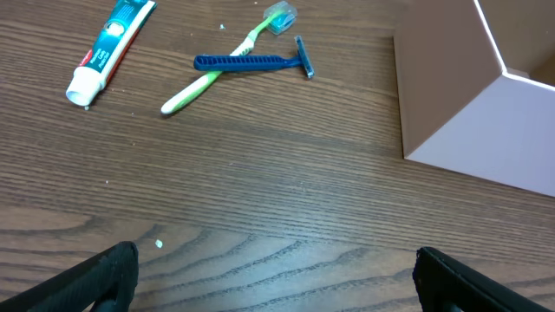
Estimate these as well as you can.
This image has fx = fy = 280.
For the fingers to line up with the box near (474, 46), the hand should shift 140 millimetres right.
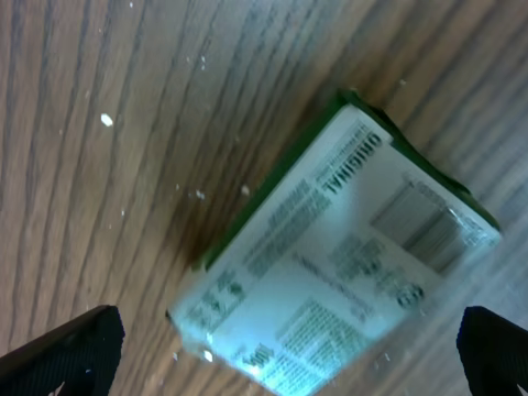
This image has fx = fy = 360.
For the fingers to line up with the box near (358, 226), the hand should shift 18 millimetres right.
